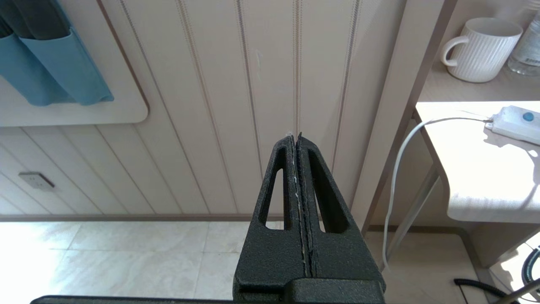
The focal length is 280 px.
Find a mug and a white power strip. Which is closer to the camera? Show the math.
Mug: at (484, 44), depth ≈ 48.5 cm
White power strip: at (516, 121), depth ≈ 42.1 cm
Compare the depths: 42.1 < 48.5
Closer to the camera: white power strip
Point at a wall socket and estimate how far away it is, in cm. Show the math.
Position in the image: (34, 178)
Edge pixels: (26, 172), (49, 191)
Apparent span = sqrt((49 - 26)^2 + (191 - 172)^2) = 30 px
Physical span ≈ 10.2 cm
Distance = focal length * physical span / apparent span = 280 * 10.2 / 30 = 95.2 cm
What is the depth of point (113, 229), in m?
1.125
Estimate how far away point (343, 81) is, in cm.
67.0
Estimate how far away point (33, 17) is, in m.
0.519
